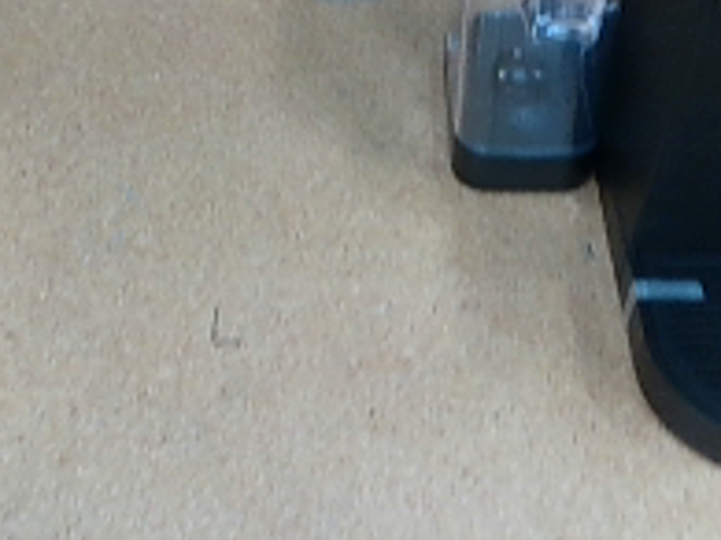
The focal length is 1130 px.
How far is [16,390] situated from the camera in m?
0.530

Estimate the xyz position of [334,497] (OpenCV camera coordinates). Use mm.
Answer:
(-11, 98, 496)

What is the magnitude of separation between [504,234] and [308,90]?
0.499ft

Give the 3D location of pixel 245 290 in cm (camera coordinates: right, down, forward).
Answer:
(-5.7, 1.0, 56.5)

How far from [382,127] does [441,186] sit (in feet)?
0.180

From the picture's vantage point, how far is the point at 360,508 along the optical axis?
1.616 feet

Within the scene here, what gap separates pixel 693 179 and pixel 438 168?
0.158 meters

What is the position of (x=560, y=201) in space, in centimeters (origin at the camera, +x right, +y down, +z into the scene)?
(10.7, -3.7, 60.3)

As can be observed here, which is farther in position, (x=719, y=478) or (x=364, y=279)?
(x=364, y=279)

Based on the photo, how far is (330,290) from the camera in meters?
0.565

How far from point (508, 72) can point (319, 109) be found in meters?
0.137

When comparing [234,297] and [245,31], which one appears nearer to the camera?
[234,297]

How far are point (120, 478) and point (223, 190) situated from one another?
0.172 m

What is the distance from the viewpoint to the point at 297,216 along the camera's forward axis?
0.596m

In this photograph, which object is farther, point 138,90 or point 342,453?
point 138,90

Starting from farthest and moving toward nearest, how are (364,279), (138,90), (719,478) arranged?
(138,90), (364,279), (719,478)

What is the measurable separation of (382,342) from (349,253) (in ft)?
0.190

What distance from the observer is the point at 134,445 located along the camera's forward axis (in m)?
0.512

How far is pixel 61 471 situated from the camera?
1.655 feet

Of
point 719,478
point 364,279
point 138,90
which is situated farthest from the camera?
point 138,90

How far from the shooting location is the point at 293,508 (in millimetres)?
493

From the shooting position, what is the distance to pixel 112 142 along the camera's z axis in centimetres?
62.9

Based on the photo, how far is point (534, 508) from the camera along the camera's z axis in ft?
1.615
